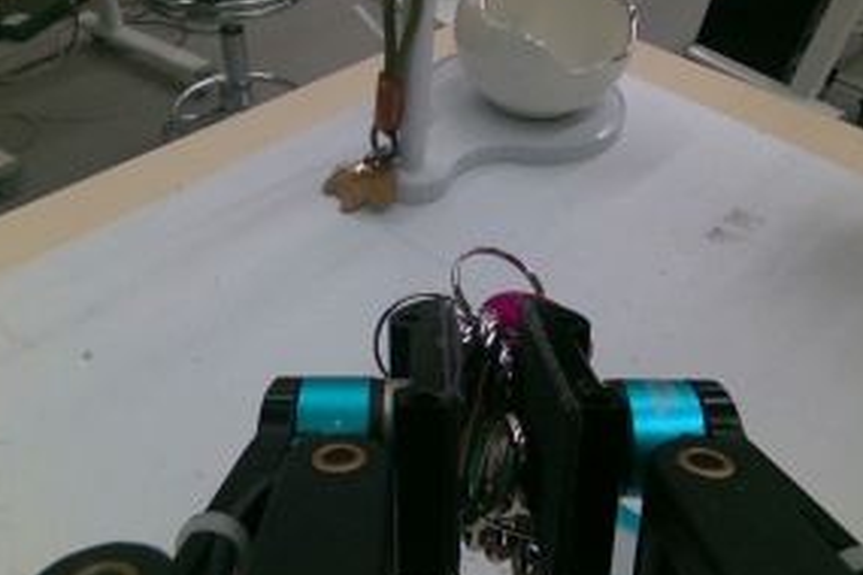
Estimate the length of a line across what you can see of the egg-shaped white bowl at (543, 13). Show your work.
Actual span ≈ 13.3 cm
Opposite edges: (458, 39), (634, 39)
Span in the image = 634 - 458 = 176 px
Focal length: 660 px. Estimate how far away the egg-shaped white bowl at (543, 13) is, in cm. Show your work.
Depth = focal length * actual span / span in the image = 660 * 13.3 / 176 = 49.9 cm
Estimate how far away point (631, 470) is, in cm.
8.0
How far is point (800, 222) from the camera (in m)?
0.47
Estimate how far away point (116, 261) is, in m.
0.40
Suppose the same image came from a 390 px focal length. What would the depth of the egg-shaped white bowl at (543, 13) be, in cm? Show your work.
Depth = focal length * actual span / span in the image = 390 * 13.3 / 176 = 29.5 cm
